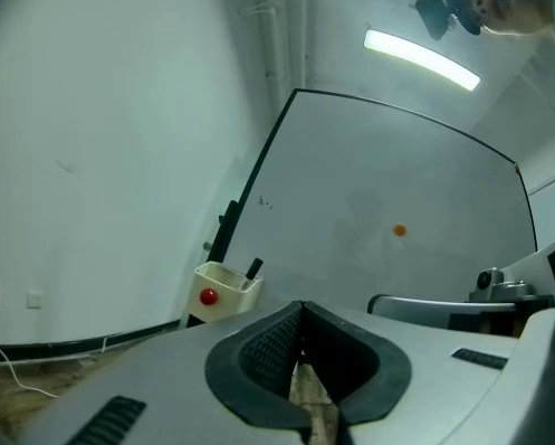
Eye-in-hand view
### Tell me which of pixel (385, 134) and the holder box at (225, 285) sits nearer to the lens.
The holder box at (225, 285)

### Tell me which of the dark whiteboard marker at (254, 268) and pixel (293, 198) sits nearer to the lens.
The dark whiteboard marker at (254, 268)

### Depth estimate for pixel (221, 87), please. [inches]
About 60.4 in

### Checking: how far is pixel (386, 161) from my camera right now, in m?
About 0.467 m

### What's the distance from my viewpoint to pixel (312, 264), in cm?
About 41.0 cm

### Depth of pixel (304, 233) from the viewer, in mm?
About 439 mm

